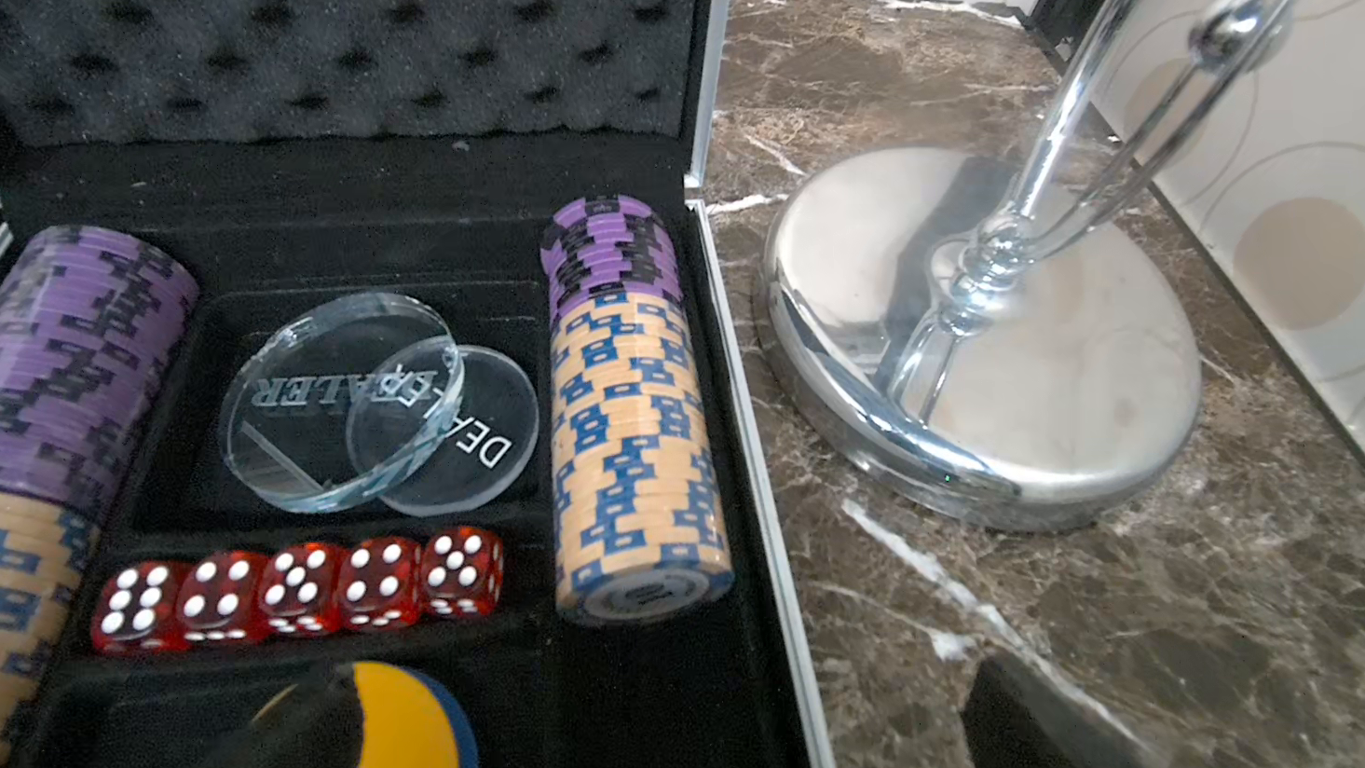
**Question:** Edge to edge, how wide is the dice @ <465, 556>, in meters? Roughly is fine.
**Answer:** I'd estimate 0.02 meters.

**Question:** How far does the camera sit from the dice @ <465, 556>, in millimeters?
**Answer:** The camera is 147 millimeters from the dice @ <465, 556>.

